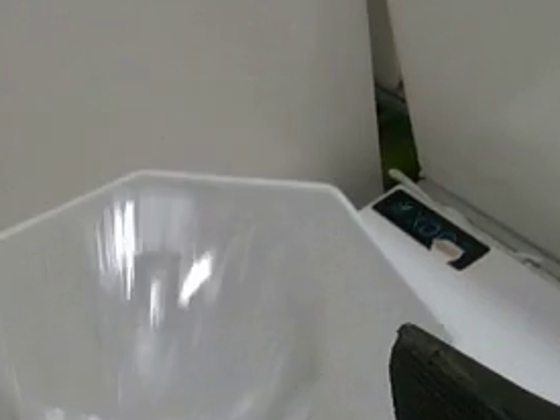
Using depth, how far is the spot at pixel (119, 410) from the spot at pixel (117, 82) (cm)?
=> Looks like 27.1 cm.
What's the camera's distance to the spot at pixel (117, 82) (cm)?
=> Depth: 56.4 cm.
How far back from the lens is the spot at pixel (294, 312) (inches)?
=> I'd say 13.1 in.
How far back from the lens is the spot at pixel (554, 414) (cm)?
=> I'd say 10.6 cm.
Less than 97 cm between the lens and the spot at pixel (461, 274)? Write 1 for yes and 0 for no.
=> 1
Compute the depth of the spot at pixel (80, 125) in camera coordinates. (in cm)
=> Its depth is about 56.5 cm.
